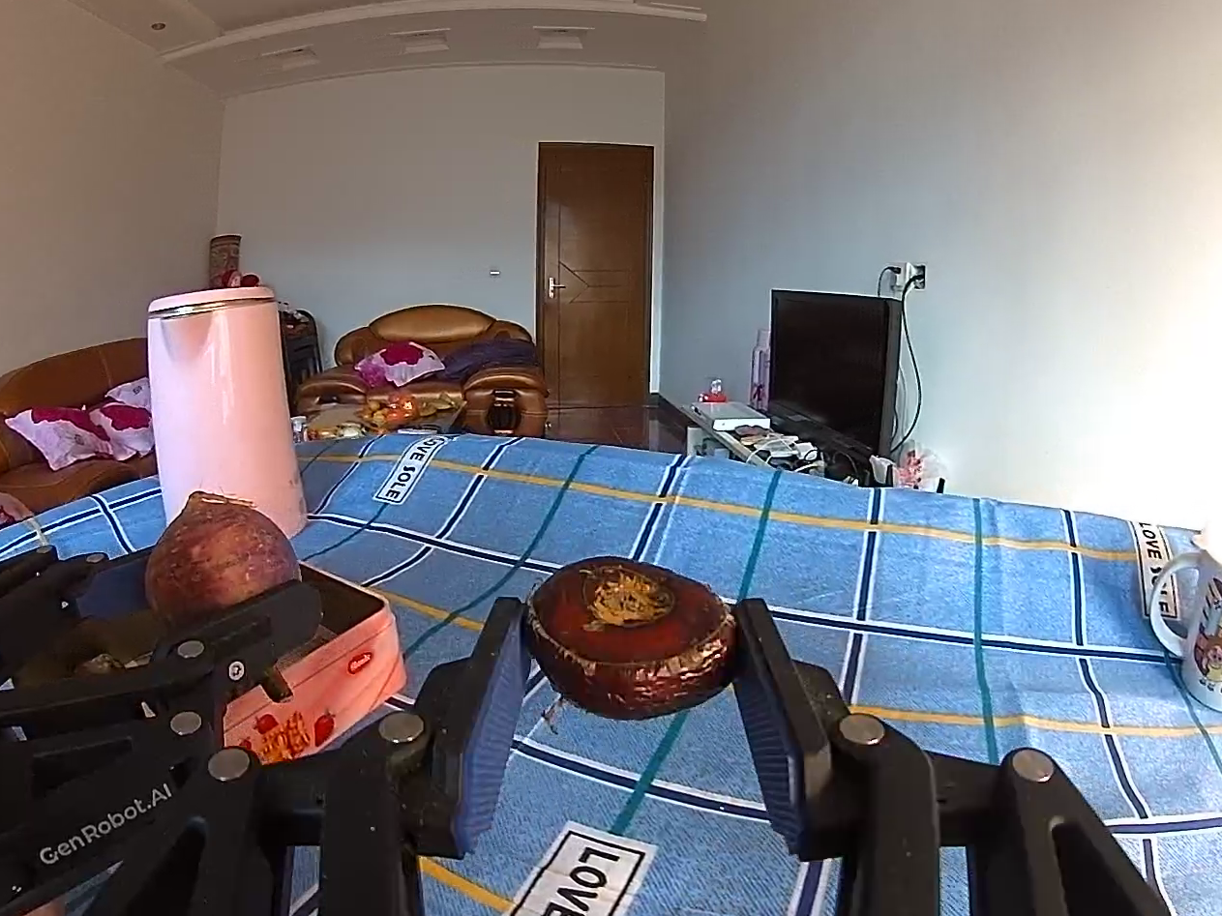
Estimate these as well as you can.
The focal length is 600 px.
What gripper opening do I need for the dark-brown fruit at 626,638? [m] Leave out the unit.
0.037
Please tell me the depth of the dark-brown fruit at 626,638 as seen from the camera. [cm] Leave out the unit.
10.4
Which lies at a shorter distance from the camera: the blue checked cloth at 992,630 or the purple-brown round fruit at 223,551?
purple-brown round fruit
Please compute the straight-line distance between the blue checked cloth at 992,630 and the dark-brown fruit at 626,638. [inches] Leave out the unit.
12.4
